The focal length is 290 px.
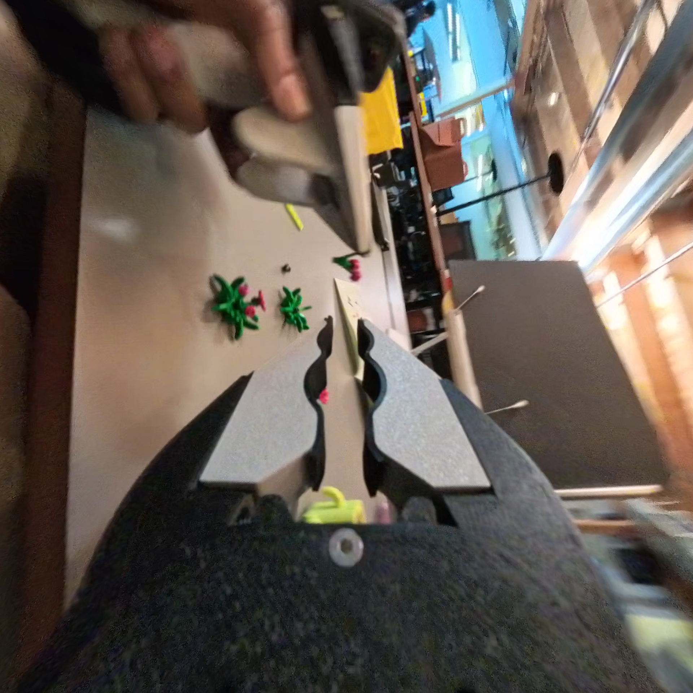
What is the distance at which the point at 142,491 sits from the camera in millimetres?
62

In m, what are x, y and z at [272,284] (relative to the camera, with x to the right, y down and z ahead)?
(-0.065, -0.055, 0.258)

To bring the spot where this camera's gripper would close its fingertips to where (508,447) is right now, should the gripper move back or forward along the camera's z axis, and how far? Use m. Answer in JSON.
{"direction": "back", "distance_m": 0.081}

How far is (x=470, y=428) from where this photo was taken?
0.252ft

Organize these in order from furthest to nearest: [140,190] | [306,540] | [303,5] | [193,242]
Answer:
1. [193,242]
2. [140,190]
3. [303,5]
4. [306,540]

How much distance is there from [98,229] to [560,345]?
66.4cm

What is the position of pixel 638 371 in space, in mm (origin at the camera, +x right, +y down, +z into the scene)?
(4419, 385, 4397)

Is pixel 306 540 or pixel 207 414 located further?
pixel 207 414

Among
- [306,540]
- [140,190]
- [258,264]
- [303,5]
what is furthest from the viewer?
[258,264]

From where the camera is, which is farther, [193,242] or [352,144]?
[193,242]

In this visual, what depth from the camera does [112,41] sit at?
0.112 m

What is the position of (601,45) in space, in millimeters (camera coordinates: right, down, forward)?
(3462, -4095, 3953)

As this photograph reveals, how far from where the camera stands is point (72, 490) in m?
0.112

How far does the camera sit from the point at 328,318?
143mm

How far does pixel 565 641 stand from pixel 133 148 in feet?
0.782

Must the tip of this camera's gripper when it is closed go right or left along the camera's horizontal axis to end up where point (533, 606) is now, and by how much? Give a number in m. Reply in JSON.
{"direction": "right", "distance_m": 0.028}

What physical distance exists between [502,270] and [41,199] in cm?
67.5

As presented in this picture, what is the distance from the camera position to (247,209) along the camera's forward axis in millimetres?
242

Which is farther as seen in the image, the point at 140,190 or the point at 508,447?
the point at 140,190

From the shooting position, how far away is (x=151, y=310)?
0.153 metres

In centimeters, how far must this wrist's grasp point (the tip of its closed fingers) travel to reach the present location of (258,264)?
12.9

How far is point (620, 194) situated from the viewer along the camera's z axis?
3582 mm

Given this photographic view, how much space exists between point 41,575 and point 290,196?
189mm

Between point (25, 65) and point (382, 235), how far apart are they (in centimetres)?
57.6

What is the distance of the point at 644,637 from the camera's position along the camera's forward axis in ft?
12.970

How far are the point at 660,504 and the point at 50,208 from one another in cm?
652.0

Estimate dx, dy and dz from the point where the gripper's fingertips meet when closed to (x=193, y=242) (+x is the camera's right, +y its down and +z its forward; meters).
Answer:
(-0.098, -0.052, 0.033)
